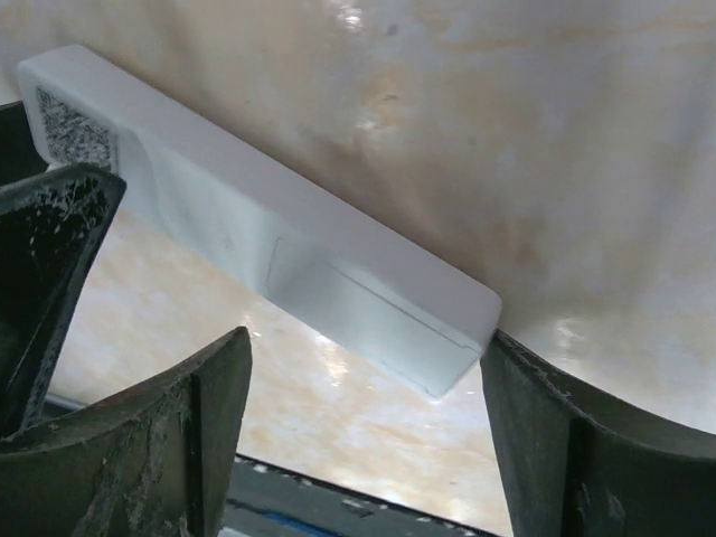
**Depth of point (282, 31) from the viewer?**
It's about 11.8 centimeters away.

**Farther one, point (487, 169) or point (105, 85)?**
Point (105, 85), I'd say.

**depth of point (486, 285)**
Close to 13.7 centimeters.

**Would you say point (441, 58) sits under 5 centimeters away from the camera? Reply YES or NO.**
NO

